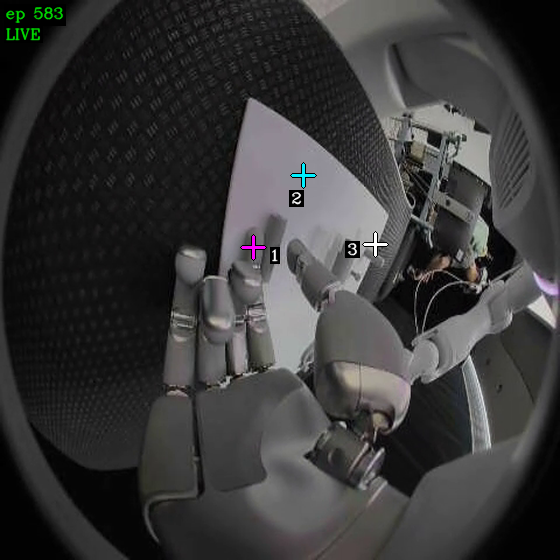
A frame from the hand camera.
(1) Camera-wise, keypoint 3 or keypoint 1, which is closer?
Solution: keypoint 1
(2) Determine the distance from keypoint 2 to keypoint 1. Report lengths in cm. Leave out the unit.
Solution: 7
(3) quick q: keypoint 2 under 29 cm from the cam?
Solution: yes
